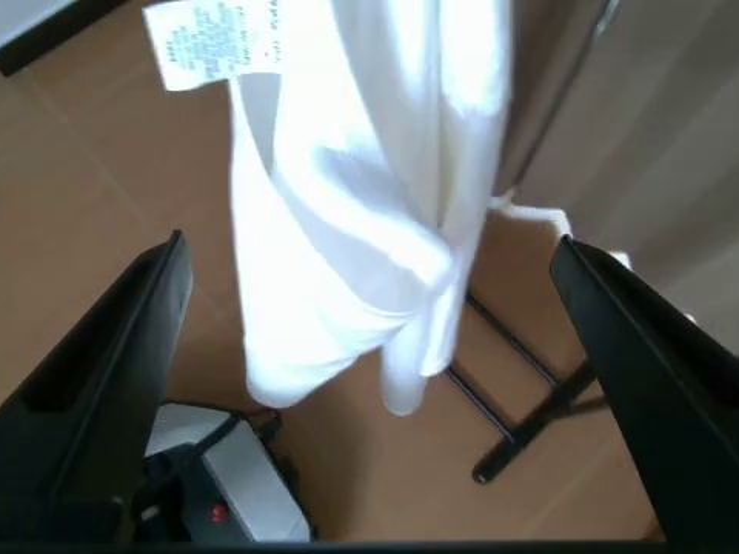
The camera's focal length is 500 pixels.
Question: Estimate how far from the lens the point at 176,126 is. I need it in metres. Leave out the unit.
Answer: 1.419

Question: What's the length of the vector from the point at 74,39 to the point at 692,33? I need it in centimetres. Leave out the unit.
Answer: 165.3

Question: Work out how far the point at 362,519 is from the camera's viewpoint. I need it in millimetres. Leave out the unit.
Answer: 1086

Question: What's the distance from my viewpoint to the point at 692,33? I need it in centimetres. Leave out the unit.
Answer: 78.2

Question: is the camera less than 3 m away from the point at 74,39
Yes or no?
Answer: Yes

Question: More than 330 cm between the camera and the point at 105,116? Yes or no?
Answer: No

